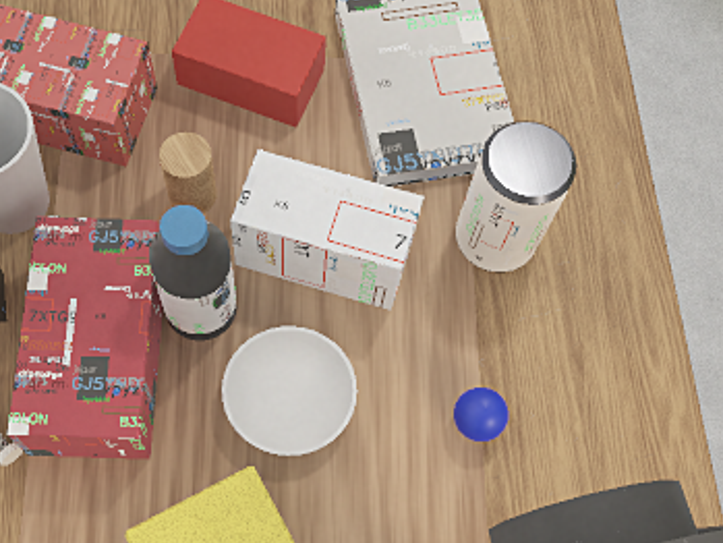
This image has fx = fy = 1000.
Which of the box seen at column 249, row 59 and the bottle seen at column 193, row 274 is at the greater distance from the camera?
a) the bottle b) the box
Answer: b
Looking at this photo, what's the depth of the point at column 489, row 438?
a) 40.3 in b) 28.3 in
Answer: b
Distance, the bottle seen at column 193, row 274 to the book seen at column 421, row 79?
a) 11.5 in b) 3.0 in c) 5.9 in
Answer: a
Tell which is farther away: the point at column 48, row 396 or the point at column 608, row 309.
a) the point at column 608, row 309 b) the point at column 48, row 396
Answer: a
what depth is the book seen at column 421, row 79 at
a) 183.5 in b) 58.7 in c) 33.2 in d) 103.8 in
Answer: c
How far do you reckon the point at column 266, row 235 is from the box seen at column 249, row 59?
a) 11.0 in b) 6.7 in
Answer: b
